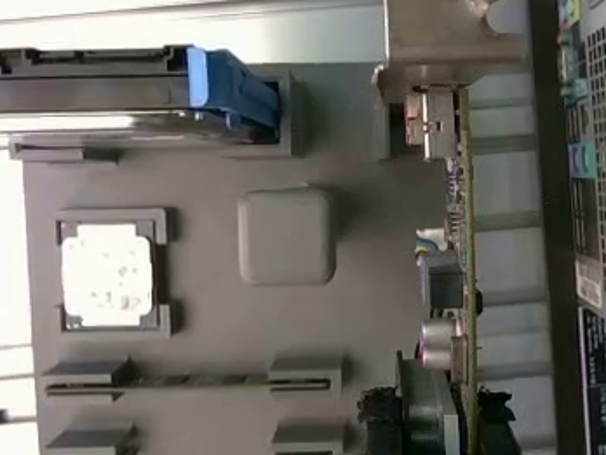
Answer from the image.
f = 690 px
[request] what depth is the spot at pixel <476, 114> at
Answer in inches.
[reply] It's roughly 13.5 inches from the lens.
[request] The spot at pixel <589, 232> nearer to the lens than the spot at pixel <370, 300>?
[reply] yep
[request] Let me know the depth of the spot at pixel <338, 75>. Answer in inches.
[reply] Maybe 13.6 inches.
